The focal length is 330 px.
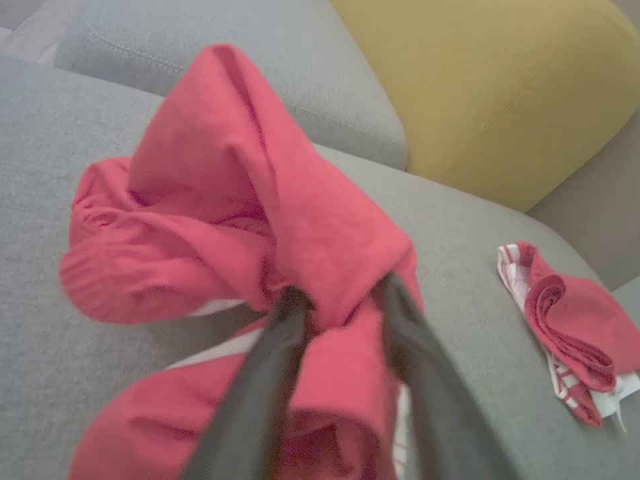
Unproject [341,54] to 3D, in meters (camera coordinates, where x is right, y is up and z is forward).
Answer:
(0.046, 0.396, 0.702)

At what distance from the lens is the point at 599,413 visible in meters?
0.25

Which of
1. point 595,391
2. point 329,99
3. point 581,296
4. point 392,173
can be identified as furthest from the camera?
point 329,99

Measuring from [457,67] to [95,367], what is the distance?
691 mm

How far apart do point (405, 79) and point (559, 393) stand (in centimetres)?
69.4

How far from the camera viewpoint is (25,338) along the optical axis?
14.3 cm

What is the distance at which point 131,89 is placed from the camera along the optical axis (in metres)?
0.32

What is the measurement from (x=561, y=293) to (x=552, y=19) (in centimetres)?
44.5

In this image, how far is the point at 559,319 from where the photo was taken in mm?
288

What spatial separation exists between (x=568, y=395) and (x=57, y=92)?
19.11 inches

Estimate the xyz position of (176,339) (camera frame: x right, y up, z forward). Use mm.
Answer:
(-72, -50, 167)

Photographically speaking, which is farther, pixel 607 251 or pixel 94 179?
pixel 607 251

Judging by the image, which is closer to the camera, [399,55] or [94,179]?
[94,179]

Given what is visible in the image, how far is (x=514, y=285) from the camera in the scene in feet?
1.05

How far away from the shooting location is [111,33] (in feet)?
1.38

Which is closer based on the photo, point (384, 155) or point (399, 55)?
point (384, 155)

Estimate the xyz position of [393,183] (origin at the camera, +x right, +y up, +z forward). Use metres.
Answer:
(0.088, 0.068, 0.389)

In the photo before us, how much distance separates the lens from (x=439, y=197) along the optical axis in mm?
417

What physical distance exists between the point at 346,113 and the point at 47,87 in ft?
1.30

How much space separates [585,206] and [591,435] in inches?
22.00

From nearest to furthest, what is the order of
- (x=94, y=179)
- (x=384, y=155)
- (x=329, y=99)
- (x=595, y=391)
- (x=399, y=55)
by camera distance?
(x=94, y=179) → (x=595, y=391) → (x=329, y=99) → (x=384, y=155) → (x=399, y=55)

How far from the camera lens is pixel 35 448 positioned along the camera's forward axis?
0.399ft

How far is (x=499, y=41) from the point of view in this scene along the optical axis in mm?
525
